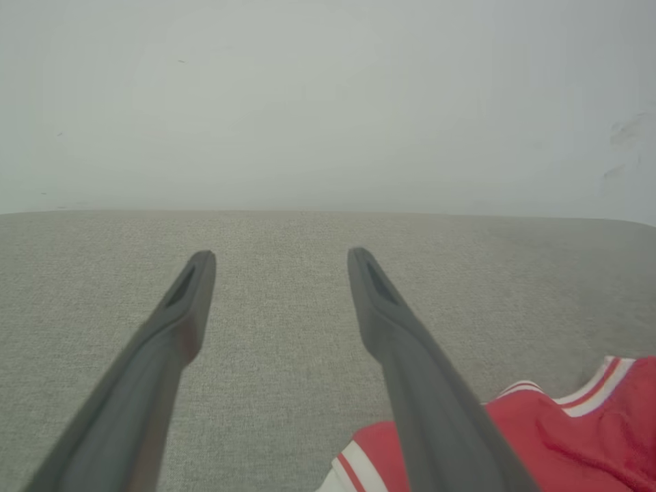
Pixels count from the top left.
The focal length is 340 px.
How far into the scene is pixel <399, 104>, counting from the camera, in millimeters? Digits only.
576
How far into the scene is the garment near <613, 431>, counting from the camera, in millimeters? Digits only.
206
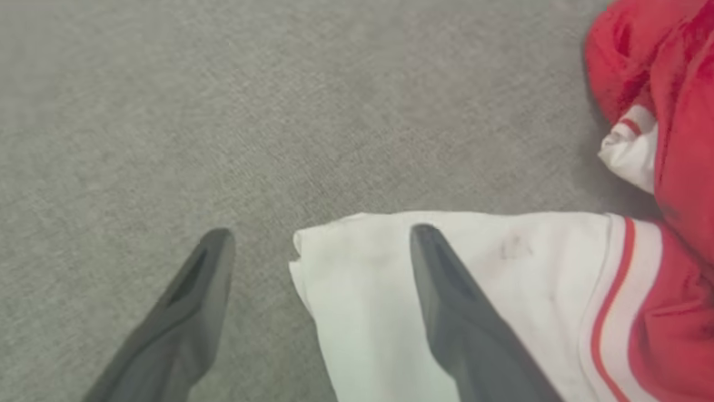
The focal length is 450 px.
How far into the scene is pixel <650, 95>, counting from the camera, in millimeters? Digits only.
179
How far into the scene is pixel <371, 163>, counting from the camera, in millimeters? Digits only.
186
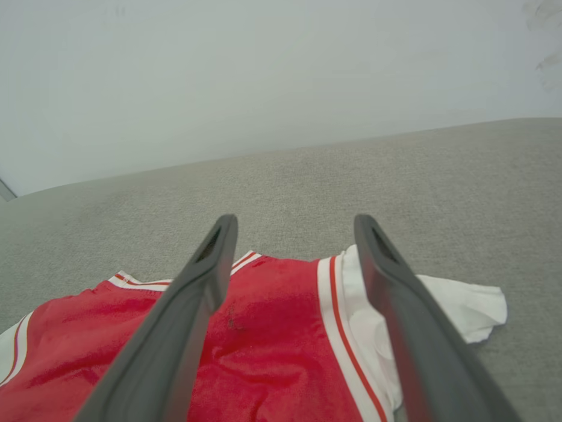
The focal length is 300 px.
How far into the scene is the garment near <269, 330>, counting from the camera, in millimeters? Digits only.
203
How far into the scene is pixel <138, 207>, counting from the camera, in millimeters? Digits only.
419
